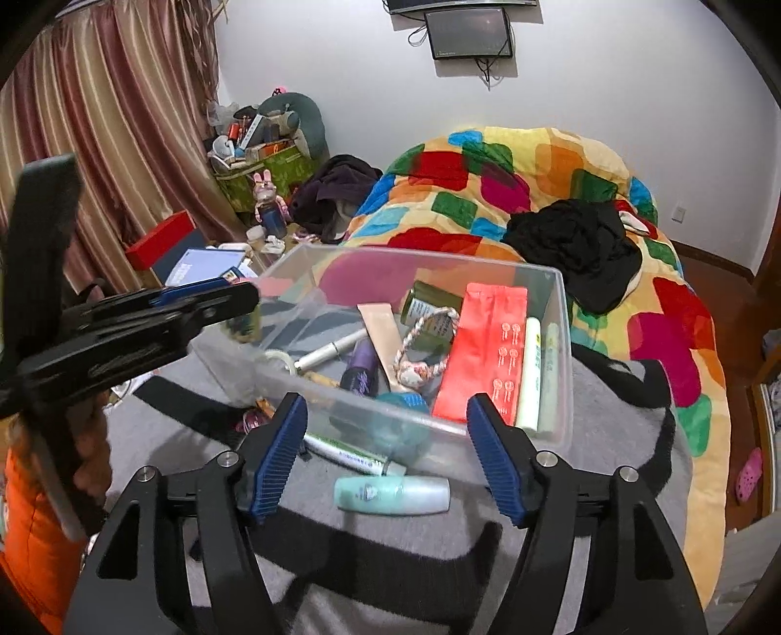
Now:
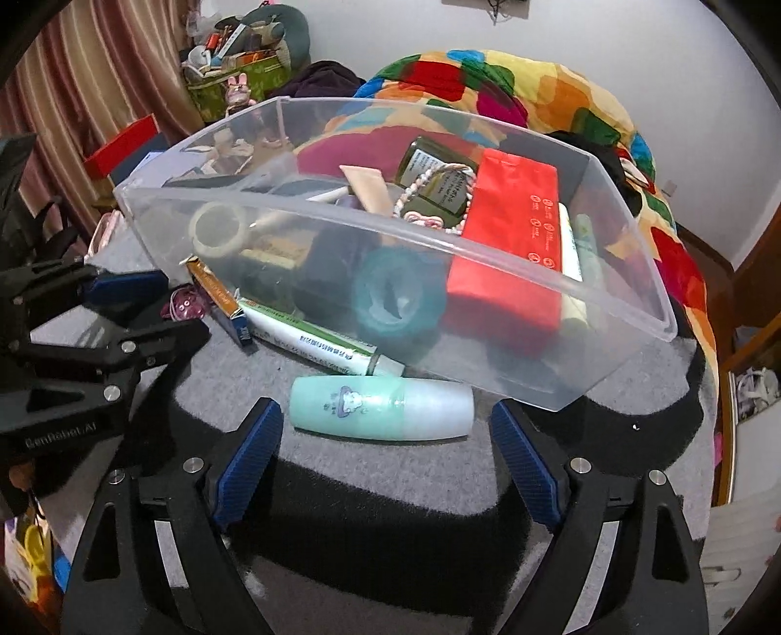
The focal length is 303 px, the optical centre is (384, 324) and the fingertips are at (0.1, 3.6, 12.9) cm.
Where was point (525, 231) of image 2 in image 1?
[494, 360]
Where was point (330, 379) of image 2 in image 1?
[358, 479]
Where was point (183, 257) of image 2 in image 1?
[247, 389]
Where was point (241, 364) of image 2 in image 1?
[300, 467]
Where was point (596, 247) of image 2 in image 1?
[557, 359]
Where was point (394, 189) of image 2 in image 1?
[400, 326]
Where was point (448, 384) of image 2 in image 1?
[433, 479]
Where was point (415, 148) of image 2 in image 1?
[412, 296]
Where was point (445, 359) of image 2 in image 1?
[434, 461]
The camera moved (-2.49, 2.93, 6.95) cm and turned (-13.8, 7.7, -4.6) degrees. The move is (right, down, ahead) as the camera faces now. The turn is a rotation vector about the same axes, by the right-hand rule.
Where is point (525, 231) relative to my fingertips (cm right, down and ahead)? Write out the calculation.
Same point in image 1: (494, 360)
Lens distortion: too large to triangulate
Depth ≈ 13.8 cm
Right of the camera ≈ 7.3 cm
Down from the camera ≈ -4.8 cm
From the fingertips = (right, down, depth) − fingertips = (7.3, -4.8, 13.8) − (0.1, 3.6, 12.9) = (7.2, -8.4, 0.9) cm
Is that point where the fingertips would close? no
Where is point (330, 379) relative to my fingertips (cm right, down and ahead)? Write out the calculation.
Same point in image 1: (358, 479)
Lens distortion: too large to triangulate
Depth ≈ 11.5 cm
Right of the camera = (x − centre x) × depth ÷ focal length = (330 − 384) × 11.5 ÷ 303 = -2.0 cm
Down from the camera = (y − centre y) × depth ÷ focal length = (379 − 324) × 11.5 ÷ 303 = 2.1 cm
From the fingertips = (right, down, depth) − fingertips = (-2.0, 2.1, 11.5) − (0.1, 3.6, 12.9) = (-2.1, -1.5, -1.4) cm
Is that point where the fingertips would close? maybe
